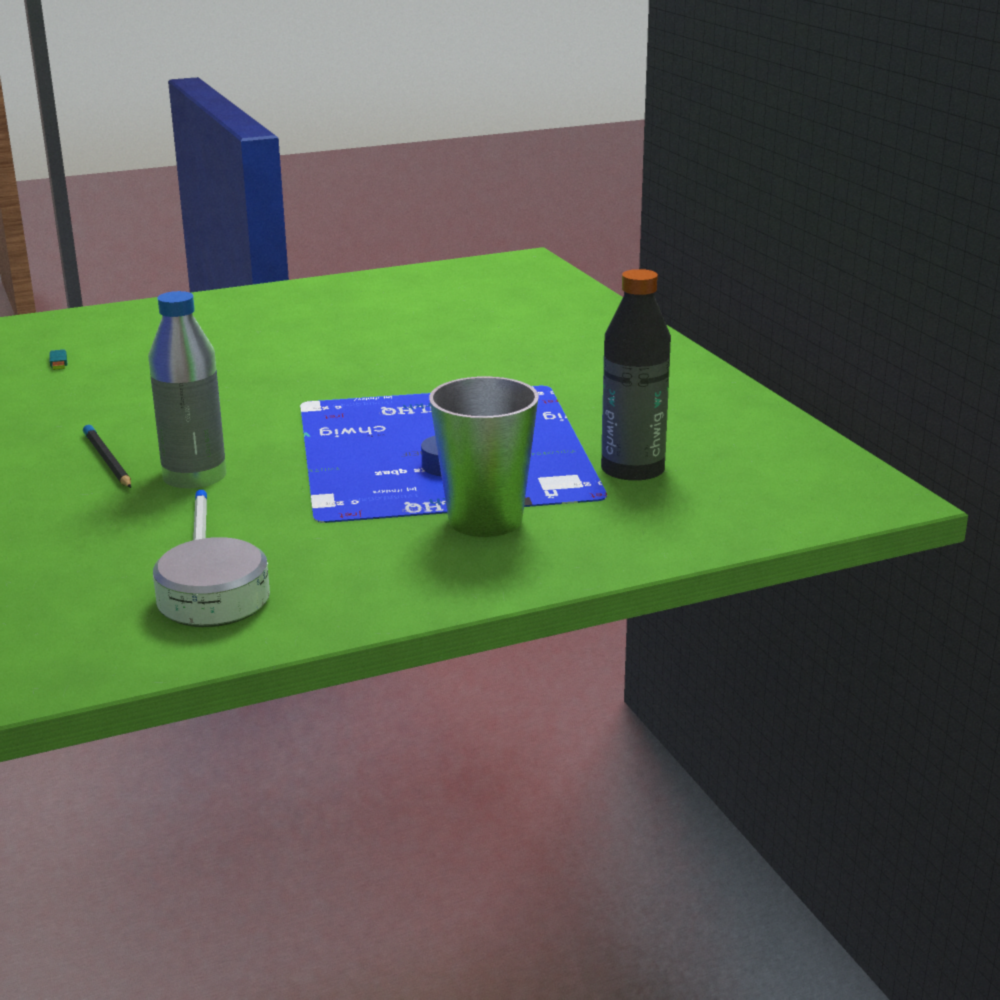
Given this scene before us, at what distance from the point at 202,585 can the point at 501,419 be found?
10.41 inches

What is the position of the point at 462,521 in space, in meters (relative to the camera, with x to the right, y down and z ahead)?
(-0.031, 0.018, 1.216)

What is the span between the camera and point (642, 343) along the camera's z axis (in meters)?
1.26

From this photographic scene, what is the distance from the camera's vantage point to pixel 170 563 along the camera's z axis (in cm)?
111.1

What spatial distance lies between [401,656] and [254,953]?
940 millimetres

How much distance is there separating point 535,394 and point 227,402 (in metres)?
0.42

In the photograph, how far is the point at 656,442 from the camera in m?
1.31

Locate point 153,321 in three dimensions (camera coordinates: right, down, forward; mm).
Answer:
(-401, -207, 1714)

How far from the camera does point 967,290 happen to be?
143.2 cm

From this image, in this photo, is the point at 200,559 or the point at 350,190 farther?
the point at 350,190

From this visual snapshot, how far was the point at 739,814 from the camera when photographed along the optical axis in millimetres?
2071

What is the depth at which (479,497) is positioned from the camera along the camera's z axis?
3.927ft

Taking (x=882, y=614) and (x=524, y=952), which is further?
(x=524, y=952)

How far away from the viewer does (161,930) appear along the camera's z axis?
75.14 inches

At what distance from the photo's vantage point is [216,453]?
1310 millimetres

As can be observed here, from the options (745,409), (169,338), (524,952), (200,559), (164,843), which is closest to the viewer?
(200,559)

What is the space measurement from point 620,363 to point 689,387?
10.21 inches

